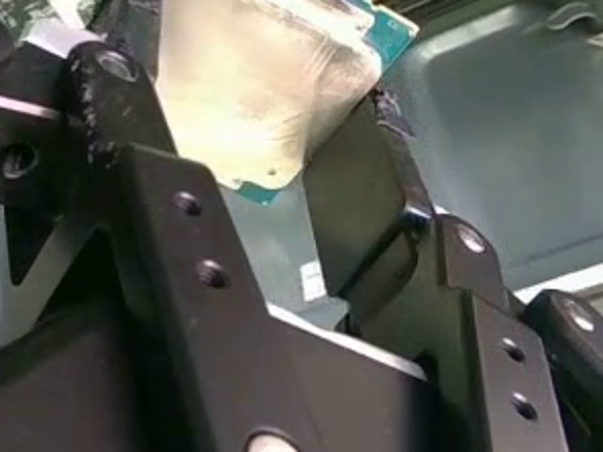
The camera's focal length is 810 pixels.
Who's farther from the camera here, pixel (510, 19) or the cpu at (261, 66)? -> pixel (510, 19)
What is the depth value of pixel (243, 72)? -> 5.7 inches
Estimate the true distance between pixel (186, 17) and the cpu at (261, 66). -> 0.7 inches
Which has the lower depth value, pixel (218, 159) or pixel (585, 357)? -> pixel (585, 357)
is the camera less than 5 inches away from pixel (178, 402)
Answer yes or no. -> yes
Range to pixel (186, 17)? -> 5.3 inches
